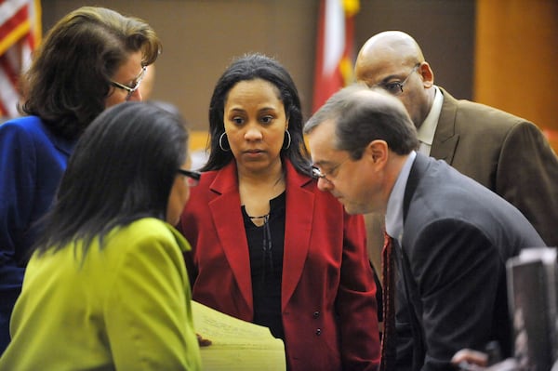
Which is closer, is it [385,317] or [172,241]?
[172,241]

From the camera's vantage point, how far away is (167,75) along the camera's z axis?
14.1m

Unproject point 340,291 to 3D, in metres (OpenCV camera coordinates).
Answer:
(0.20, 0.34, 5.82)

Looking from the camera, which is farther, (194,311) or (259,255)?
(259,255)

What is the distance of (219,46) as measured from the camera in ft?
46.4

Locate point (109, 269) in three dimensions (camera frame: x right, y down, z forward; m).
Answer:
(-0.35, 0.17, 3.69)

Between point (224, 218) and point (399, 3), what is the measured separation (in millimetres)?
8726

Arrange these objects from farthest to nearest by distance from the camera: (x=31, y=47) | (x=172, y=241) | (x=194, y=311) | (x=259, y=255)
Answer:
(x=31, y=47) > (x=259, y=255) > (x=194, y=311) > (x=172, y=241)

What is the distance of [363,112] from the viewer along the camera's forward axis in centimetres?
480

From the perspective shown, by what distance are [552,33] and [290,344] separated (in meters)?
9.18

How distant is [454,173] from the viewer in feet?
15.8

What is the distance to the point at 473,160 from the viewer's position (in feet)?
20.2

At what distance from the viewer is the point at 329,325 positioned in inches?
223

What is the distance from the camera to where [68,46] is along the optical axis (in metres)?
5.52

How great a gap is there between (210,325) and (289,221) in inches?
41.7

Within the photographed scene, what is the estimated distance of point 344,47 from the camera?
45.5 feet

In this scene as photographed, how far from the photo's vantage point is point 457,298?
4.27 metres

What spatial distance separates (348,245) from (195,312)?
1.13 m

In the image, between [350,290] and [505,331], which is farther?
[350,290]

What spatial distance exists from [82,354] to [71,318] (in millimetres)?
83

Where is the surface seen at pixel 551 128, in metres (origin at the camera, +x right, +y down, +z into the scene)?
(2.24, -0.46, 14.70)

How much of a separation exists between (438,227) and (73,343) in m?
1.04

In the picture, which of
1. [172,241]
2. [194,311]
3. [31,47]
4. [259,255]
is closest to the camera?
[172,241]
